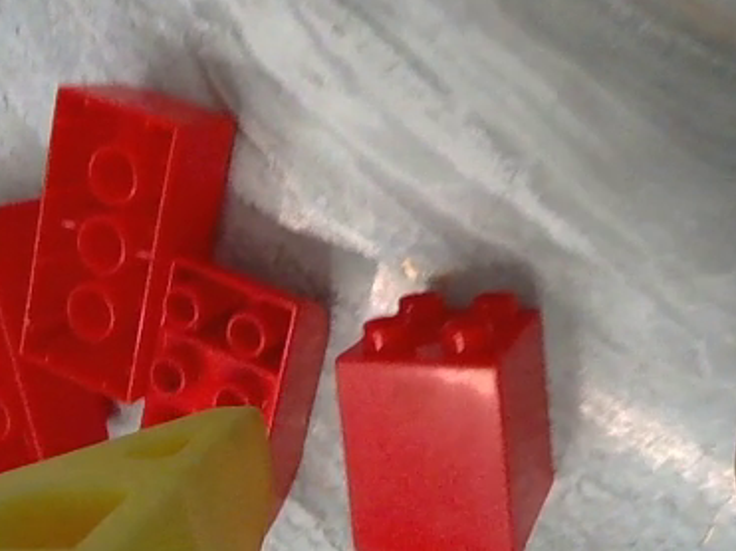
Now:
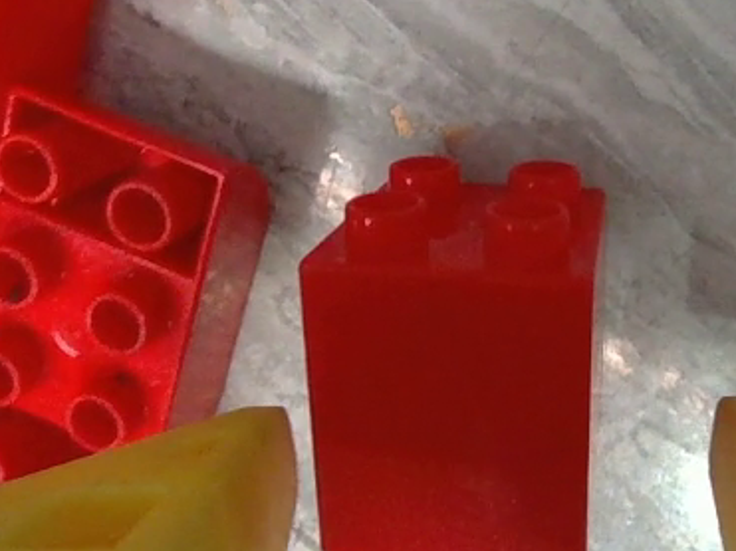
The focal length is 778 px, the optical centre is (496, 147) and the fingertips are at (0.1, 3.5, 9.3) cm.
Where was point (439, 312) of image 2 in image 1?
[414, 388]
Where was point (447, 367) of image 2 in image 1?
[422, 423]
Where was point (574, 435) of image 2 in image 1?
[499, 466]
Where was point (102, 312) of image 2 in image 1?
[222, 398]
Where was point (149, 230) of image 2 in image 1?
[251, 344]
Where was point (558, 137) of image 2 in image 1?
[508, 276]
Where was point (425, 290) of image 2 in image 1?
[406, 375]
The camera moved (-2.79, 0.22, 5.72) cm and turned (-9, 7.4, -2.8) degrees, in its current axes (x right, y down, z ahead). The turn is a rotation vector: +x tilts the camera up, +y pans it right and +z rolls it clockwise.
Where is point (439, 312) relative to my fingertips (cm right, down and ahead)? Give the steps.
In image 1: (414, 388)
Lens distortion: small
With the camera's turn undone = (414, 388) rotated by (9, -7.4, 2.8) degrees = (306, 256)
Shift in x = 306 − 439 = -133 px
Pixels from centre = 306 − 496 = -190 px
Depth = (focal length × move right − pixels from centre × move ahead) ÷ shift = (778 × (-2.79) − (-190) × 5.72) ÷ (-133) = (-2170.62 − (-1086.8)) ÷ (-133) = -1083.82 ÷ (-133) = 8.1 cm
Right of the camera = (x − centre x) × depth ÷ focal length = (439 − 496) × 8.1 ÷ 778 = -0.6 cm
Down from the camera = (y − centre y) × depth ÷ focal length = (312 − 147) × 8.1 ÷ 778 = 1.7 cm
From the fingertips = (right, down, depth) − fingertips = (-0.6, 1.7, 8.1) − (0.1, 3.5, 9.3) = (-0.7, -1.8, -1.2) cm
Between the fingers? no
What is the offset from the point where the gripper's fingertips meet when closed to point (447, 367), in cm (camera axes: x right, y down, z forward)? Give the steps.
In image 1: (422, 423)
Lens distortion: small
With the camera's turn undone = (422, 423) rotated by (9, -7.4, 2.8) degrees = (314, 290)
Shift in x = 314 − 447 = -133 px
Pixels from centre = 314 − 496 = -182 px
Depth = (focal length × move right − pixels from centre × move ahead) ÷ shift = (778 × (-2.79) − (-182) × 5.72) ÷ (-133) = (-2170.62 − (-1041.04)) ÷ (-133) = -1129.58 ÷ (-133) = 8.5 cm
Right of the camera = (x − centre x) × depth ÷ focal length = (447 − 496) × 8.5 ÷ 778 = -0.5 cm
Down from the camera = (y − centre y) × depth ÷ focal length = (367 − 147) × 8.5 ÷ 778 = 2.4 cm
From the fingertips = (right, down, depth) − fingertips = (-0.5, 2.4, 8.5) − (0.1, 3.5, 9.3) = (-0.6, -1.1, -0.8) cm
Between the fingers? maybe
